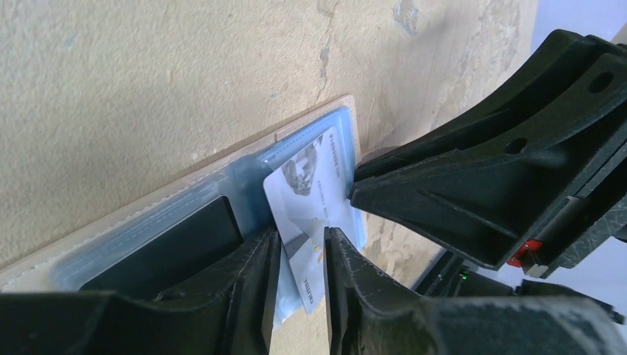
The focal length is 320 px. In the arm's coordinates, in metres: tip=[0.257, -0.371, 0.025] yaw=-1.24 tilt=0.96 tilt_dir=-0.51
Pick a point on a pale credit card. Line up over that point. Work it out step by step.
Pale credit card: at (314, 188)
Going straight down, the gripper lands at: (290, 227)
Error right in the image ≈ 0.017 m
Error up in the image ≈ 0.016 m
Image right, in the arm's axes = (cos(yaw), sin(yaw)) = (cos(-1.24), sin(-1.24)) = (0.325, -0.946)
Image up, in the arm's axes = (-sin(yaw), cos(yaw)) = (0.946, 0.325)
Move = error right · image right + error up · image up = 0.017 · (0.325, -0.946) + 0.016 · (0.946, 0.325) = (0.021, -0.011) m
Goal = tip + move = (0.257, -0.371) + (0.021, -0.011) = (0.278, -0.382) m
Length of the move = √(0.021² + (-0.011)²) = 0.024 m
Lined up to begin with (within 0.02 m)? 0.024 ≥ 0.02, so no
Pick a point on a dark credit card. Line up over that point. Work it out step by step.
Dark credit card: at (167, 251)
Going straight down, the gripper lands at: (290, 227)
Error right in the image ≈ -0.057 m
Error up in the image ≈ 0.008 m (measured parallel to the ground, though from here the point appears below the landing spot)
Image right, in the arm's axes = (cos(yaw), sin(yaw)) = (cos(-1.24), sin(-1.24)) = (0.325, -0.946)
Image up, in the arm's axes = (-sin(yaw), cos(yaw)) = (0.946, 0.325)
Move = error right · image right + error up · image up = -0.057 · (0.325, -0.946) + 0.008 · (0.946, 0.325) = (-0.011, 0.057) m
Goal = tip + move = (0.257, -0.371) + (-0.011, 0.057) = (0.246, -0.314) m
Length of the move = √((-0.011)² + 0.057²) = 0.058 m
Lined up to begin with (within 0.02 m)? 0.058 ≥ 0.02, so no
